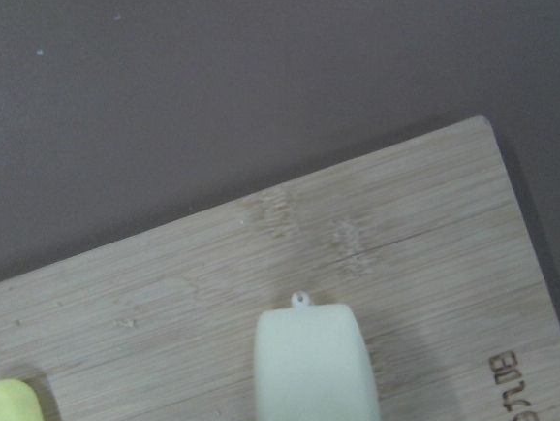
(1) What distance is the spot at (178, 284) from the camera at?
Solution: approximately 16.9cm
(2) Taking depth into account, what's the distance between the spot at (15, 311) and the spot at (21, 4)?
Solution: approximately 12.7cm
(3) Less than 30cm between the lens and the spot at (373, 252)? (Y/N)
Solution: Y
